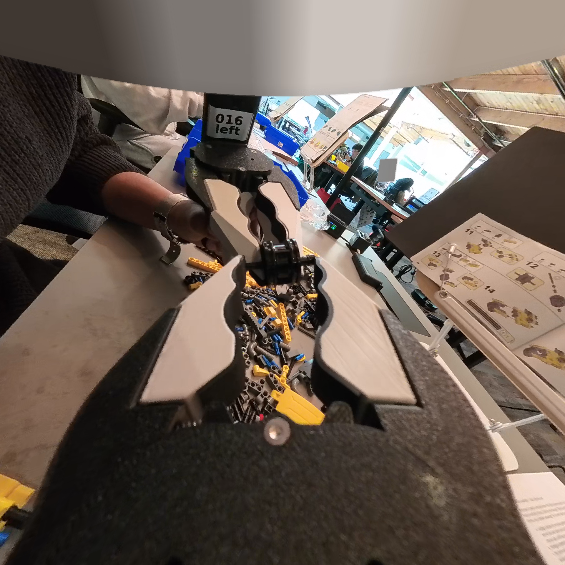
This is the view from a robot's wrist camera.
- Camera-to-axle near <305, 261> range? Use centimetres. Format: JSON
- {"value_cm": 14.7}
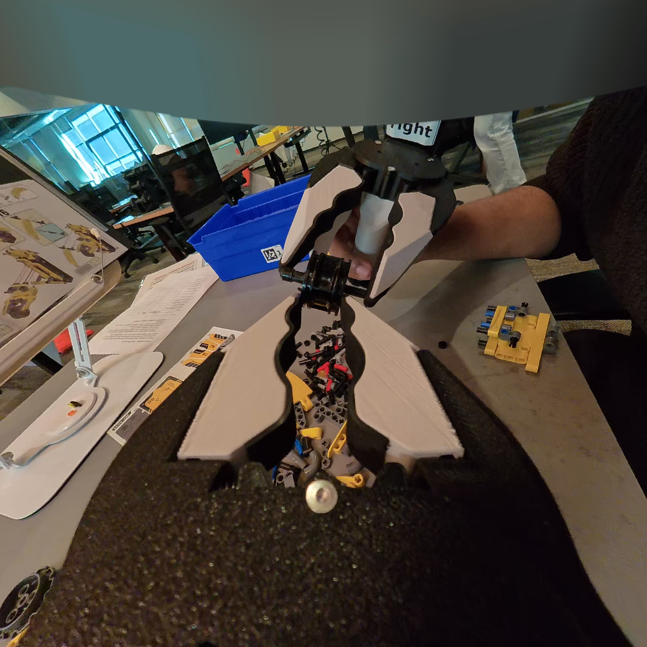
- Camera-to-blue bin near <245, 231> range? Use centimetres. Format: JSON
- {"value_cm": 47.8}
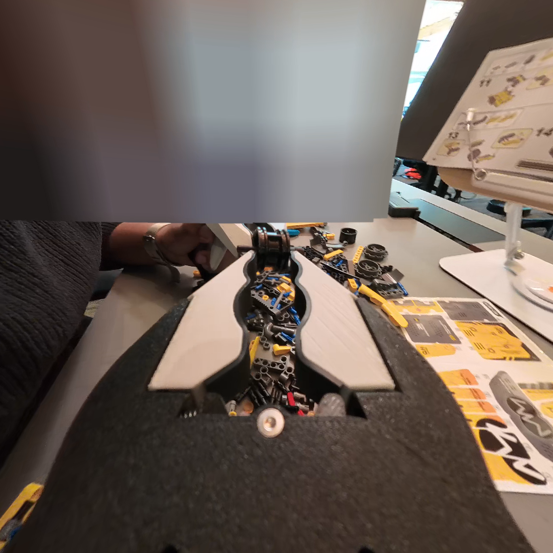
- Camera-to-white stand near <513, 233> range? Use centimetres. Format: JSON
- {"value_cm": 31.4}
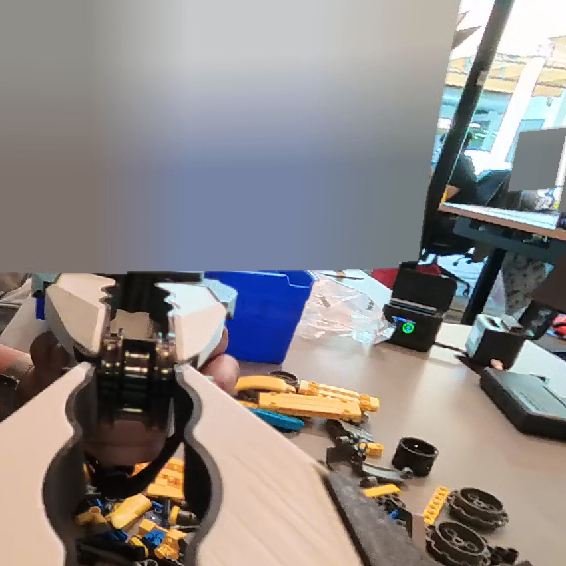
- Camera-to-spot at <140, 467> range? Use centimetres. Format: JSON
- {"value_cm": 32.7}
